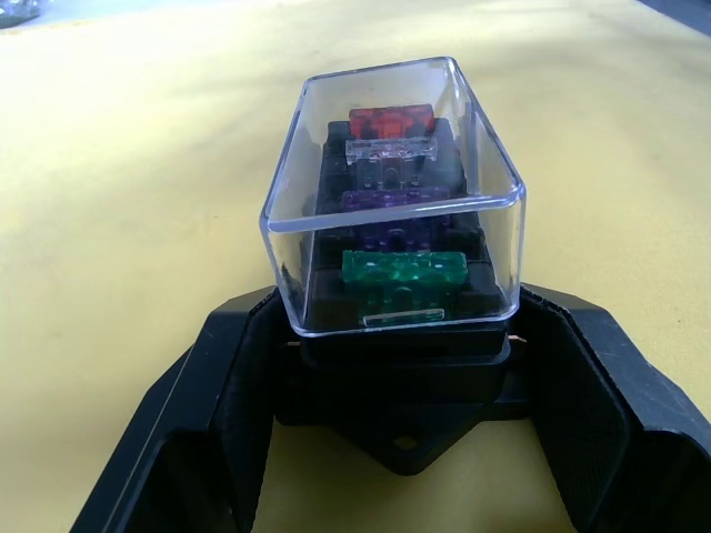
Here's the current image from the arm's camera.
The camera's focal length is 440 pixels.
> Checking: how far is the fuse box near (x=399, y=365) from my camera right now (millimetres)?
75mm
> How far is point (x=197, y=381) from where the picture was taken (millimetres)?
62mm
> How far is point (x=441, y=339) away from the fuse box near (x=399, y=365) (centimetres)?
0.9cm
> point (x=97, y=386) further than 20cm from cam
no
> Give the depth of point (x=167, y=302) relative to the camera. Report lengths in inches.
4.7in
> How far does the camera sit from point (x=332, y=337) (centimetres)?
7.3cm
